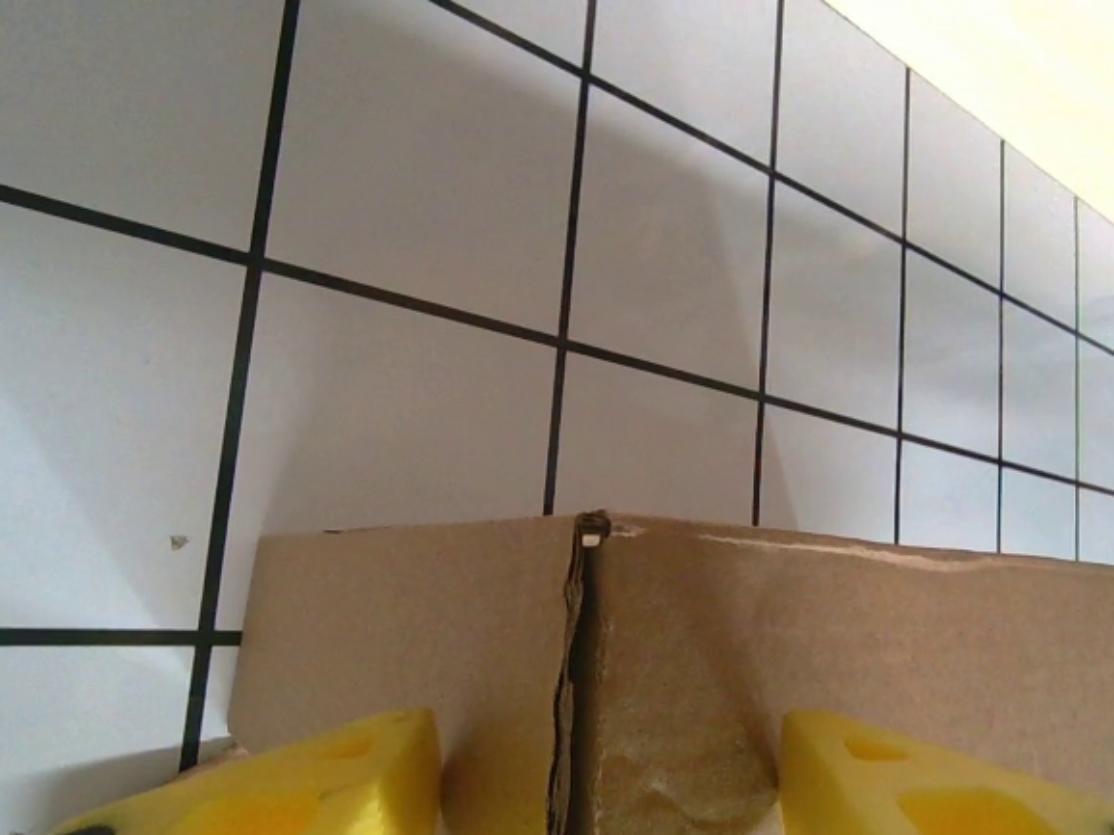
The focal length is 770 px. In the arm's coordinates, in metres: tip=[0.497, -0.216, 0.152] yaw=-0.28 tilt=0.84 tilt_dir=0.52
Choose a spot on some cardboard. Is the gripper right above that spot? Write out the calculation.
Cardboard: at (581, 656)
Where the gripper would land: (605, 744)
Offset right in the picture ≈ -0.011 m
Offset up in the picture ≈ 0.012 m
Picture right, in the arm's axes = (cos(yaw), sin(yaw)) = (cos(-0.28), sin(-0.28)) = (0.961, -0.276)
Picture up, in the arm's axes = (-sin(yaw), cos(yaw)) = (0.276, 0.961)
Move = offset right · picture right + offset up · picture up = -0.011 · (0.961, -0.276) + 0.012 · (0.276, 0.961) = (-0.007, 0.015) m
Target = tip + move = (0.497, -0.216) + (-0.007, 0.015) = (0.490, -0.201) m
Length of the move = √((-0.007)² + 0.015²) = 0.017 m
Lined up (within 0.02 m)? 0.017 < 0.02, so yes
